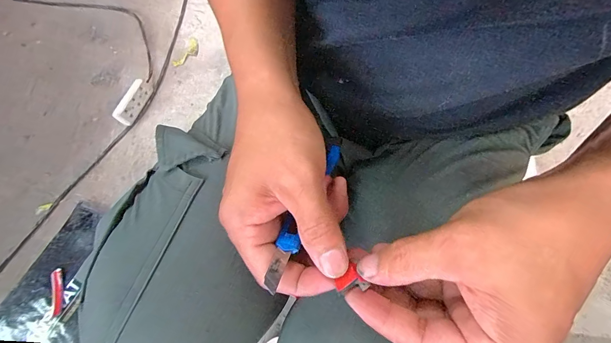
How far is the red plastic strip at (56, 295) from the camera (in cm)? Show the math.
Endpoints: (56, 268), (58, 315)
Real span ≈ 9.0 cm
Span in pixels = √((58 − 56)² + (315 − 268)²) = 47 px
Focal length ≈ 320 px
Depth = focal length × real span ÷ span in pixels = 320 × 9.0 ÷ 47 = 61.3 cm
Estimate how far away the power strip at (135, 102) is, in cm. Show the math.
Endpoints: (147, 82), (120, 123)
Real span ≈ 11.5 cm
Span in pixels = √((147 − 120)² + (123 − 82)²) = 49 px
Depth = focal length × real span ÷ span in pixels = 320 × 11.5 ÷ 49 = 75.1 cm
